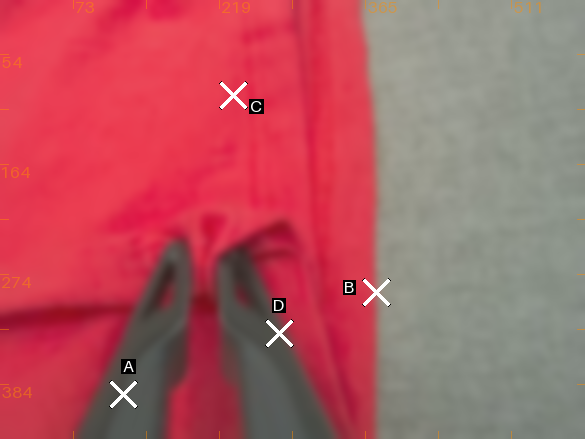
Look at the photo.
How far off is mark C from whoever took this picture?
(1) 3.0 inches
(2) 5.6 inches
2

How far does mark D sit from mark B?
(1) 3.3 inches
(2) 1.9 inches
2

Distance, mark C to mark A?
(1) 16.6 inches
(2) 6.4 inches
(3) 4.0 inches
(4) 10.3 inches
3

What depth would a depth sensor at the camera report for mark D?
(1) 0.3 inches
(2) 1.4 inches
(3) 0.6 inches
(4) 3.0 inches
4

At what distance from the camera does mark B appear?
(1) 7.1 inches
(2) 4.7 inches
2

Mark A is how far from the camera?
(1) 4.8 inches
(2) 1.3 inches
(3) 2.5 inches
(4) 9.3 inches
3

